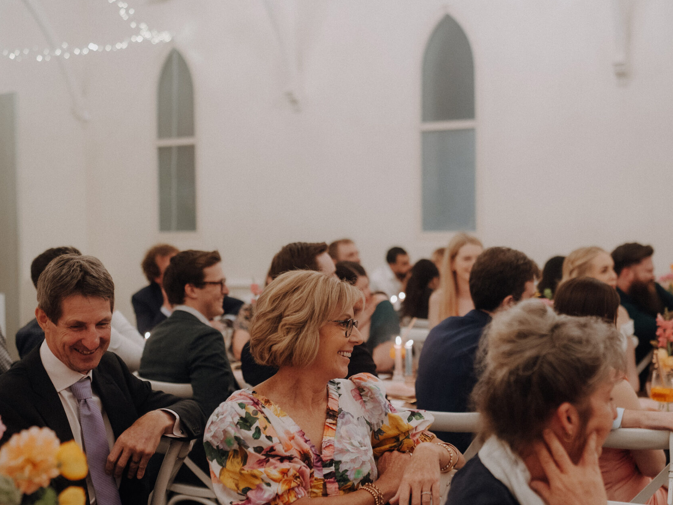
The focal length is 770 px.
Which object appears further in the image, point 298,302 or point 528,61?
point 528,61

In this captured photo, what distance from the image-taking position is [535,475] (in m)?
1.40

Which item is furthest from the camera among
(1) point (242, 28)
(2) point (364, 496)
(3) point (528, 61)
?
(1) point (242, 28)

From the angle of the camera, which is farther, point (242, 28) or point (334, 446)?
point (242, 28)

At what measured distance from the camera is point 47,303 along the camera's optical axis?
215cm

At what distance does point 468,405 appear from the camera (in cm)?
292

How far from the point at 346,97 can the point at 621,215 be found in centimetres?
319

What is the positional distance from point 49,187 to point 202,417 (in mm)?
7819

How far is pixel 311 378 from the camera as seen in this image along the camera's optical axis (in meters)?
2.03

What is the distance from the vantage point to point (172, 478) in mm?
2443

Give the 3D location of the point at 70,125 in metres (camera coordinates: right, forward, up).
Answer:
(-3.25, 9.69, 1.55)

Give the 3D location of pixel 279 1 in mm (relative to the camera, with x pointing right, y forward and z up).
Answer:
(-614, 8547, 2745)

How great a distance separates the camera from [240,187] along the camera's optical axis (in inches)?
358

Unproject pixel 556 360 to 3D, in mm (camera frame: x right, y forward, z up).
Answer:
(404, 1383, -199)

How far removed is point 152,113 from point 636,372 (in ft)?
23.6

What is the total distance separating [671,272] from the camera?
6.75m

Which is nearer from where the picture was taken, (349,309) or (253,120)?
(349,309)

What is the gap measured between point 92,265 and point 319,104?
658 cm

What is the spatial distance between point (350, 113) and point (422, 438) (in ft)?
21.5

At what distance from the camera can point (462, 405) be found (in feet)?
9.64

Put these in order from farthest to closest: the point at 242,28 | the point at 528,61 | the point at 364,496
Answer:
the point at 242,28, the point at 528,61, the point at 364,496

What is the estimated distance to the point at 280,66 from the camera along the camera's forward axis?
8.71m

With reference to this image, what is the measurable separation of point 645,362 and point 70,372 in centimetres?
363
